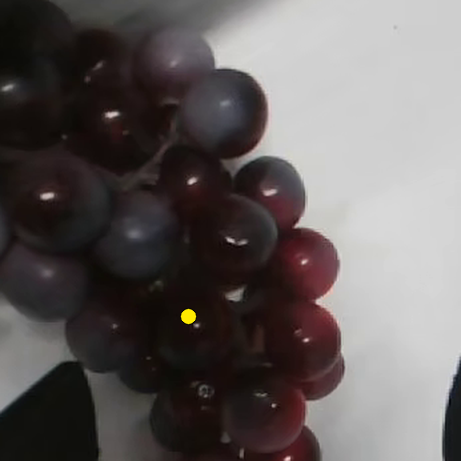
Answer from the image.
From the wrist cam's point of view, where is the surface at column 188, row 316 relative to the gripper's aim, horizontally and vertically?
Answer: 1.6 cm to the left; 1.7 cm up
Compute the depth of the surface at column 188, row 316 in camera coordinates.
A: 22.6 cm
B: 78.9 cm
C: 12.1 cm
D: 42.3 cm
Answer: C
